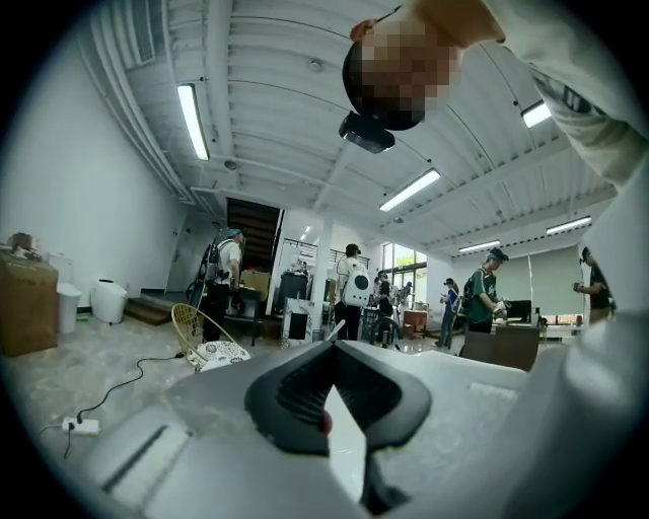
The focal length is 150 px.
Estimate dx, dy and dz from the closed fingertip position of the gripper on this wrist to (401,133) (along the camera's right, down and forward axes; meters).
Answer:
(0.836, -1.590, 1.289)

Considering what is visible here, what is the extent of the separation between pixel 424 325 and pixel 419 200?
3252 mm

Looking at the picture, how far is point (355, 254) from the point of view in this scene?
2061 mm

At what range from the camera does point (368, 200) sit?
2857 mm

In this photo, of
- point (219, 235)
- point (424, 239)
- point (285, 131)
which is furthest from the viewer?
point (424, 239)

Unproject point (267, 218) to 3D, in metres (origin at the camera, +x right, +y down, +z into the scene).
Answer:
(-1.483, -1.038, 3.392)

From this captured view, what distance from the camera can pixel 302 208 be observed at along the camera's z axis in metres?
3.007

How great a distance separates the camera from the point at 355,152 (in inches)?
71.56

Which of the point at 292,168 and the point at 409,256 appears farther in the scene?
the point at 409,256

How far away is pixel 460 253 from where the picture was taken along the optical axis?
14.384ft

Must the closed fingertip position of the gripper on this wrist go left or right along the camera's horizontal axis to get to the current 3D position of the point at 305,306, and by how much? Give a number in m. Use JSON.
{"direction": "left", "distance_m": 0.400}

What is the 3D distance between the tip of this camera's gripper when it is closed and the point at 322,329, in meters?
2.972

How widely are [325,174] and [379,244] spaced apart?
14.381 ft

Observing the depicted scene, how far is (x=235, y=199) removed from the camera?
116.77 inches

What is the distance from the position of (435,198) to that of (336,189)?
1856 millimetres

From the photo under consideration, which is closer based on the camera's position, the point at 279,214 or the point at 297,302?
the point at 297,302

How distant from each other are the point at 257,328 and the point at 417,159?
11.933ft

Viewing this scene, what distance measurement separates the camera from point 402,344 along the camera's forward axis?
3083mm

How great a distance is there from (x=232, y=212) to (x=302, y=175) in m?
2.091

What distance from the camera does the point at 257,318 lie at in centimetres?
219.3

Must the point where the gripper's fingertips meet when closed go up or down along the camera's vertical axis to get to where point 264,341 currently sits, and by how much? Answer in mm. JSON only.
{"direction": "down", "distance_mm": 1259}

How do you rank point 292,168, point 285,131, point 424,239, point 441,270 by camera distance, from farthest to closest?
1. point 441,270
2. point 424,239
3. point 292,168
4. point 285,131

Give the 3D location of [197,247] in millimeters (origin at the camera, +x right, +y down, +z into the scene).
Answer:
(-3475, -378, 3261)

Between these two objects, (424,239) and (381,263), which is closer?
(424,239)

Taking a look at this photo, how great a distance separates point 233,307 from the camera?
7.848ft

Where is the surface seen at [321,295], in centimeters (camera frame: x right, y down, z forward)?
(-15.3, 64.4, 290.3)

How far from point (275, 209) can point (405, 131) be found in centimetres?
297.7
